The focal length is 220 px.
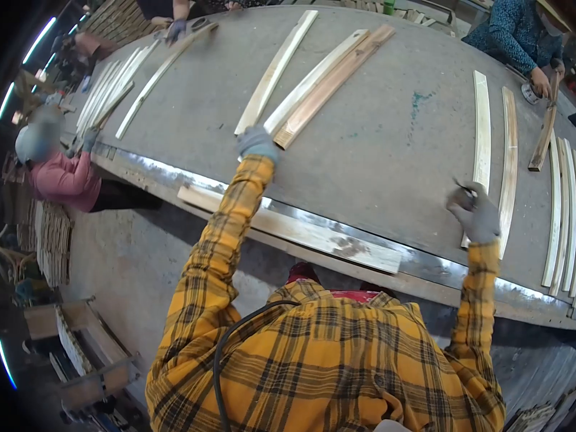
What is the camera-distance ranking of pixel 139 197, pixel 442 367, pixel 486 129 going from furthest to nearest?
pixel 139 197
pixel 486 129
pixel 442 367

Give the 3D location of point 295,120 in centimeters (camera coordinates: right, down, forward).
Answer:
(1.6, -24.2, 52.8)

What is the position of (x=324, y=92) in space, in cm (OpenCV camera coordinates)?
(9.1, -33.2, 52.2)

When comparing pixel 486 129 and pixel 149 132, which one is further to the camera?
pixel 149 132

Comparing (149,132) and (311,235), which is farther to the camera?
(149,132)

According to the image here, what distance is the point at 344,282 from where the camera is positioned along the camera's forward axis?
4.105 ft

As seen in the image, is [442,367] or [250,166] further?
[250,166]

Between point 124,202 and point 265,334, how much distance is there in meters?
2.185

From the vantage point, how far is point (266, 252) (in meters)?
1.335

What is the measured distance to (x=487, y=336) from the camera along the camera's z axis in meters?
0.230

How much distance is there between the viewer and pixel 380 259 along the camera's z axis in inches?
17.21

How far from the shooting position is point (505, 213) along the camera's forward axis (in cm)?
36.1

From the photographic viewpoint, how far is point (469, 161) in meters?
0.423

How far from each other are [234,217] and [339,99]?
0.420m

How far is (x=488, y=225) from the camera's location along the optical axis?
0.260 m

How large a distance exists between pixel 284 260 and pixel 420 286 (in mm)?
992

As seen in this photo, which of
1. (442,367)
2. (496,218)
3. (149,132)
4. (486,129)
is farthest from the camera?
(149,132)

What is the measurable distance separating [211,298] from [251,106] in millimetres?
512

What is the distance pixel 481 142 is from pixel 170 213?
73.07 inches

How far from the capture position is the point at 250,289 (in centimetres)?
138.0

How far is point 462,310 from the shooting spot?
28.8cm

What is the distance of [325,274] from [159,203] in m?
1.404

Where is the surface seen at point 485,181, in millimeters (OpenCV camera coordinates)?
(495, -90, 388)
